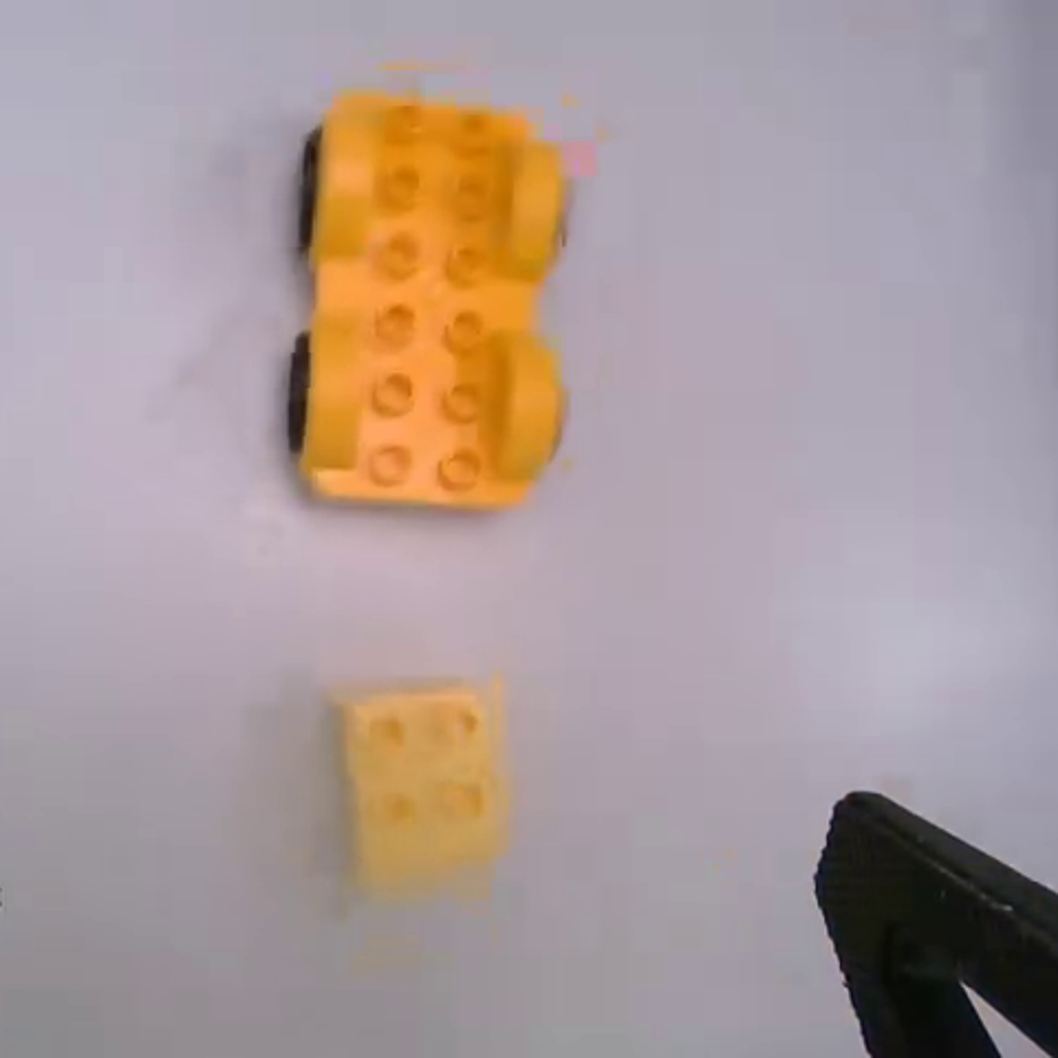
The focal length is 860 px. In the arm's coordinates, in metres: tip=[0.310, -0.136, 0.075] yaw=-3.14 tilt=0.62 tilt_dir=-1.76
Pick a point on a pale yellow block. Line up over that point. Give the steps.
Pale yellow block: pixel (424, 785)
Going straight down, the gripper lands at: (352, 761)
Error right in the picture ≈ 0.015 m
Error up in the picture ≈ -0.005 m
Picture right, in the arm's axes = (cos(yaw), sin(yaw)) = (cos(-3.14), sin(-3.14)) = (-1.000, -0.002)
Picture up, in the arm's axes = (-sin(yaw), cos(yaw)) = (0.002, -1.000)
Move = error right * picture right + error up * picture up = 0.015 * (-1.000, -0.002) + (-0.005) * (0.002, -1.000) = (-0.015, 0.005) m
Goal = tip + move = (0.310, -0.136) + (-0.015, 0.005) = (0.295, -0.131) m
Distance to move = sqrt((-0.015)^2 + 0.005^2) = 0.016 m
Lined up already (within 0.02 m)? 0.016 < 0.02, so yes
